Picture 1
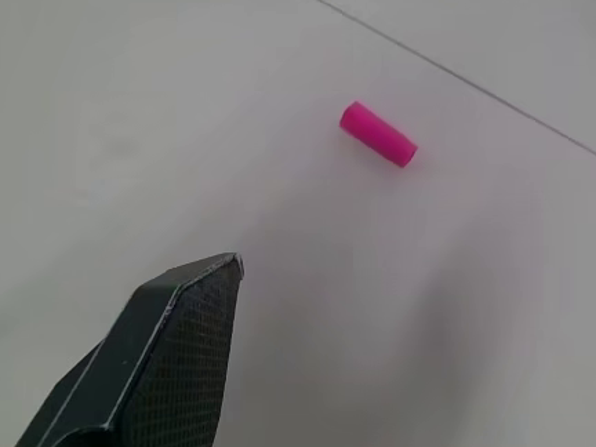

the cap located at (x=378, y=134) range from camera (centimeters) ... 21.0
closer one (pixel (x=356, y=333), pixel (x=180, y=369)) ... pixel (x=180, y=369)
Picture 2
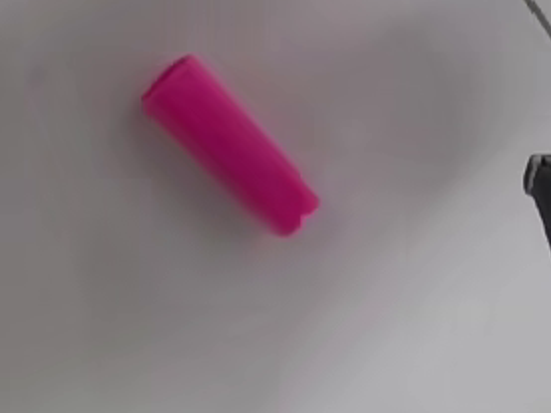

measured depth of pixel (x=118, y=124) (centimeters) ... 13.3
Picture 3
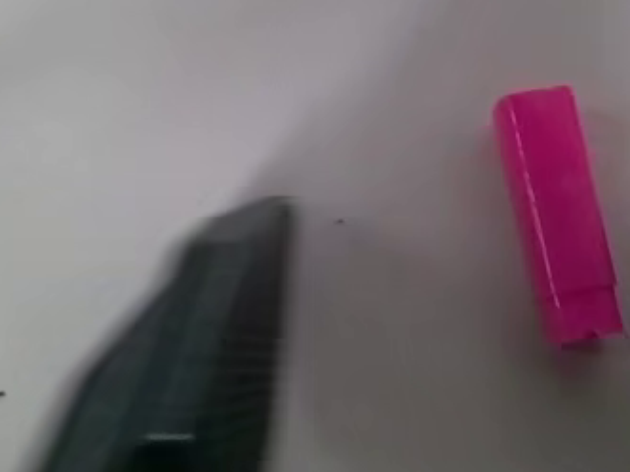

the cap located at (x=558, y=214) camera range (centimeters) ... 9.0
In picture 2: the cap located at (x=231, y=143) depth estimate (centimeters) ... 13.2
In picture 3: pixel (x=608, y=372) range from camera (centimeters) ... 9.5
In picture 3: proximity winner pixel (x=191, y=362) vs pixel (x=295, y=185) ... pixel (x=191, y=362)
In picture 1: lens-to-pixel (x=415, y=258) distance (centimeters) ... 20.2
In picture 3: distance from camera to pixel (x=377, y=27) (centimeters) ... 11.2
